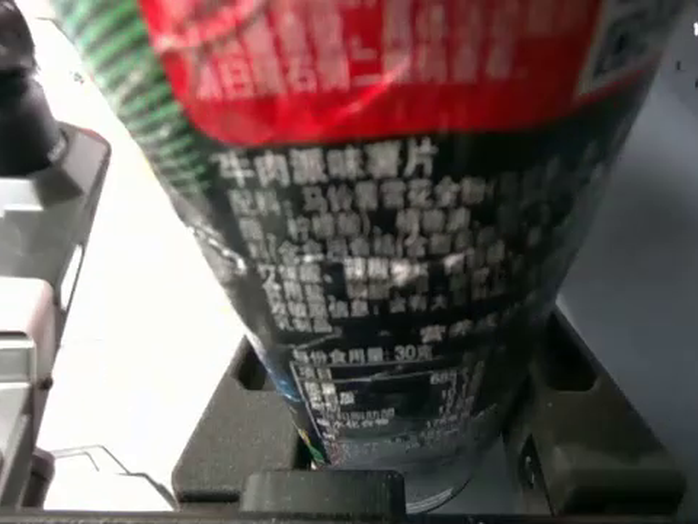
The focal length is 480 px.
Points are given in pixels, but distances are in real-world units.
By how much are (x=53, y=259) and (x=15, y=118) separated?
133 mm

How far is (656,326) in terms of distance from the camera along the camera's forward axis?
0.23 meters

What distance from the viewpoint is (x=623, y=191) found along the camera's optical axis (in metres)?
0.29

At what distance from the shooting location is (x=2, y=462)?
338 mm

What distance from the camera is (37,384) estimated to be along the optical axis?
1.257 feet

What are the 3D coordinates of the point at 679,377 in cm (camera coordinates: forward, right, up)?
(21.4, 15.5, -5.4)

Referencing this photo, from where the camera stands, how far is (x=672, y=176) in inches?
11.43

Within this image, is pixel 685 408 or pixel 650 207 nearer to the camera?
pixel 685 408

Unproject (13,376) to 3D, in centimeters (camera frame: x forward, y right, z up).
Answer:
(37.7, -26.0, -8.9)

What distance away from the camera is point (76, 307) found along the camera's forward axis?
0.46 m

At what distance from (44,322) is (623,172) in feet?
1.48

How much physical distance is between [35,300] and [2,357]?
49 millimetres

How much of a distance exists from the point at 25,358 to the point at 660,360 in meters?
0.43

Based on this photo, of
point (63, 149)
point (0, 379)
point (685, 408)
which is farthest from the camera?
point (63, 149)

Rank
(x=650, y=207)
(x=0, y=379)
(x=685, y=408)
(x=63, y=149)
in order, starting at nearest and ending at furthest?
(x=685, y=408) → (x=650, y=207) → (x=0, y=379) → (x=63, y=149)

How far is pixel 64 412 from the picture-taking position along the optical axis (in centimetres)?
39.3

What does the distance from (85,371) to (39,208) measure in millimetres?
167

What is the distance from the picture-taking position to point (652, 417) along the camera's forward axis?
0.20 metres

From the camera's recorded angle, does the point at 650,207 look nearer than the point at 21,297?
Yes

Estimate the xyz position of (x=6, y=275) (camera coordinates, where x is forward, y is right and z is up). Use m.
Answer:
(0.409, -0.288, -0.012)

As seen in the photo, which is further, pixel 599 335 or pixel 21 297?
pixel 21 297

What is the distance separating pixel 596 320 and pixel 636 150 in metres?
0.14

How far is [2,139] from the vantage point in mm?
437
